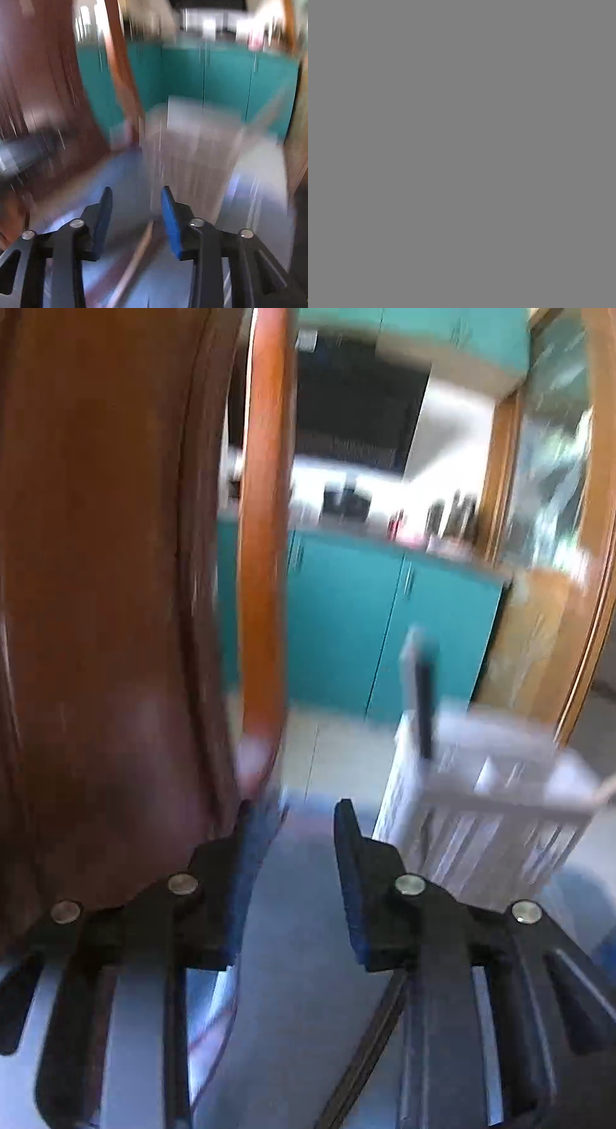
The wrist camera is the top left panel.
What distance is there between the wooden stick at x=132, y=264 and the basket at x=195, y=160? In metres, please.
0.173 m
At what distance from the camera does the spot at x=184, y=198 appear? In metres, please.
0.267 m
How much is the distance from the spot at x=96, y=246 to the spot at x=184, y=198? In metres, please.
0.216 m
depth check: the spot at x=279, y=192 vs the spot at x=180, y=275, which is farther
The spot at x=279, y=192
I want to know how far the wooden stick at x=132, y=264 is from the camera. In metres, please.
0.205 m
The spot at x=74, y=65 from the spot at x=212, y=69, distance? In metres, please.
1.337 m
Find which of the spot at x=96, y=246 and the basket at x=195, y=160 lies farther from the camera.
The basket at x=195, y=160
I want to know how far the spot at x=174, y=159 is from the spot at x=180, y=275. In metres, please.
0.169 m
